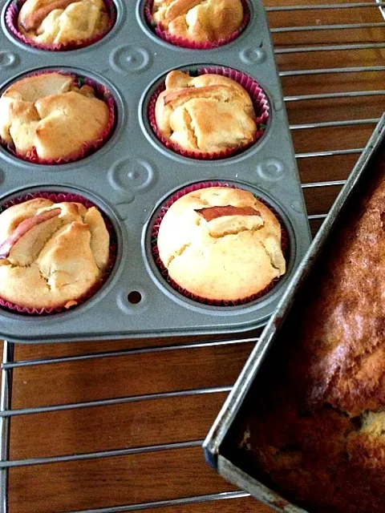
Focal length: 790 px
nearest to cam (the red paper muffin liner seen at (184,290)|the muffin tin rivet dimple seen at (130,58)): The red paper muffin liner.
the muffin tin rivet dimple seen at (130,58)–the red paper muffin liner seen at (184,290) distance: 15.3cm.
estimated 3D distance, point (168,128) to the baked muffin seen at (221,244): 8.3cm.
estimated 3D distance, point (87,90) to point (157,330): 15.5cm.
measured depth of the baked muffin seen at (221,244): 38.0cm.
